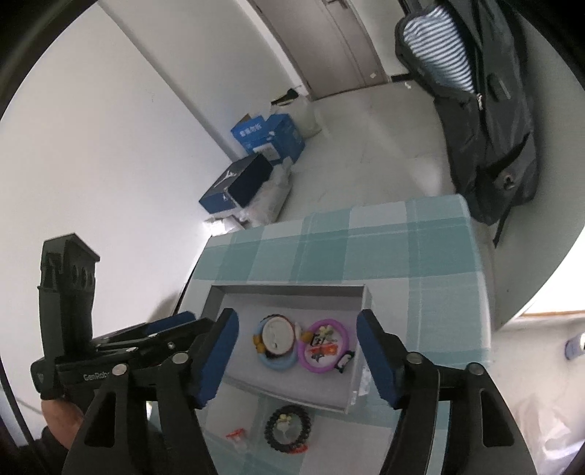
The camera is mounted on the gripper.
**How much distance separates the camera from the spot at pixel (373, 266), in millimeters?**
236 millimeters.

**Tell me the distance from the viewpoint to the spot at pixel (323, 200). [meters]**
1.021 meters.

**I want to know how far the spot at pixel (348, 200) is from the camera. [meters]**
0.947 meters.

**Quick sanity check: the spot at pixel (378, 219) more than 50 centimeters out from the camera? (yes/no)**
No.

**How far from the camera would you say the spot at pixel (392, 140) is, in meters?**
1.050 meters.

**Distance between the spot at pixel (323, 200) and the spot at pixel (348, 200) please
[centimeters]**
12.6 centimeters.

